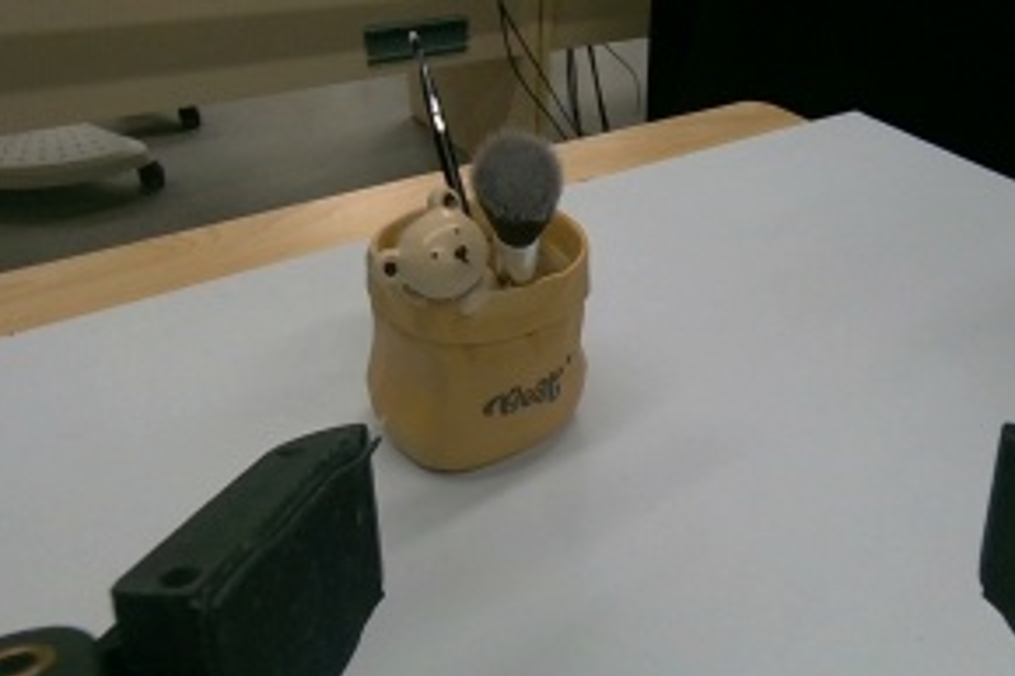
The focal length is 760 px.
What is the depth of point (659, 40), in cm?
146.6
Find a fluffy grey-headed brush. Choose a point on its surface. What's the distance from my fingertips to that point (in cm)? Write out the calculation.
Where the fingertips would meet: pixel (668, 471), depth ~ 11.4 cm
Fluffy grey-headed brush: pixel (516, 166), depth ~ 19.5 cm
Forward = object depth - fingertip depth = 19.5 - 11.4 = 8.1 cm
Right of the fingertips ~ -3.2 cm
Down from the fingertips ~ -7.3 cm
Total distance = sqrt(forward**2 + right**2 + down**2) = sqrt(8.1**2 + (-3.2)**2 + (-7.3)**2) = 11.4 cm
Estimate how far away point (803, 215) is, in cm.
48.0
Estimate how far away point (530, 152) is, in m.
0.20
